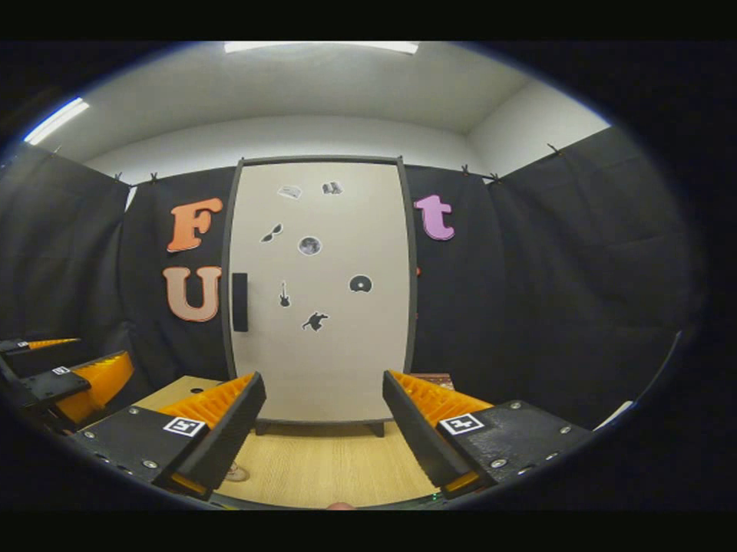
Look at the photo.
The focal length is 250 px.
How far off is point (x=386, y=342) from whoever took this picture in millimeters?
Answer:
460
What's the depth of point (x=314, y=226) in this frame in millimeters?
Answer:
452
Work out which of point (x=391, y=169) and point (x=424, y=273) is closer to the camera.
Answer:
point (x=391, y=169)
